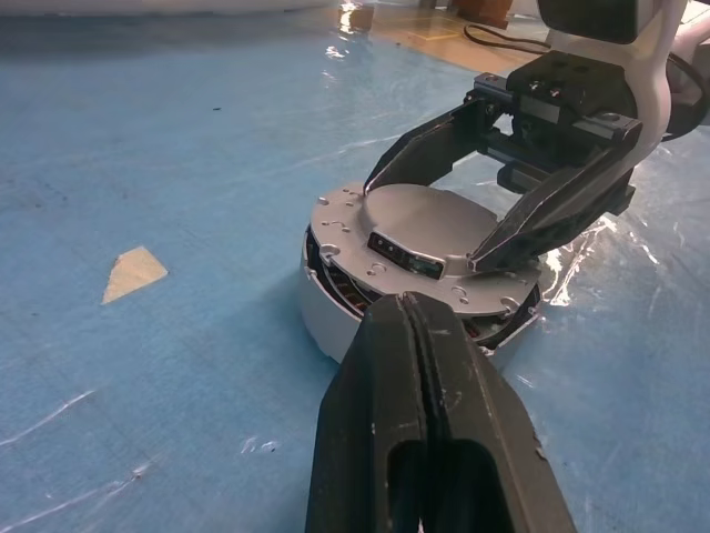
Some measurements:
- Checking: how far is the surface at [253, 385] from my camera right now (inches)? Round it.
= 6
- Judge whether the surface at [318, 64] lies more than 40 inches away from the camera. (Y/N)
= N
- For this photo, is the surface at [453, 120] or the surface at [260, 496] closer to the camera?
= surface at [260, 496]
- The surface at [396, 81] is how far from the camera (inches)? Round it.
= 19
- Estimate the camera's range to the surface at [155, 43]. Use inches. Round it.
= 17
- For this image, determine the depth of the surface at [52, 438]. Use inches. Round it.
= 5
